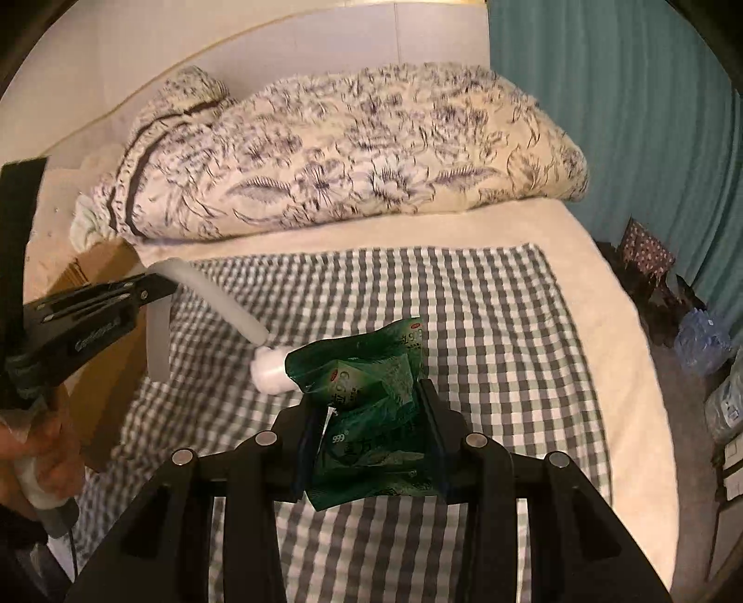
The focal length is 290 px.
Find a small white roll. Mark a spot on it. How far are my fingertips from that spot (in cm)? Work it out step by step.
Where the fingertips would meet: at (373, 390), depth ≈ 12.9 cm
Small white roll: at (270, 371), depth ≈ 25.2 cm
Ahead = object depth - fingertip depth = 25.2 - 12.9 = 12.3 cm
Right of the fingertips ≈ -9.5 cm
Down from the fingertips ≈ 2.0 cm
Distance = sqrt(ahead^2 + right^2 + down^2) = sqrt(12.3^2 + (-9.5)^2 + 2.0^2) = 15.7 cm
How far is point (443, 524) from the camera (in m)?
0.168
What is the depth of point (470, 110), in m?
0.425
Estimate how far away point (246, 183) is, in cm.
42.8
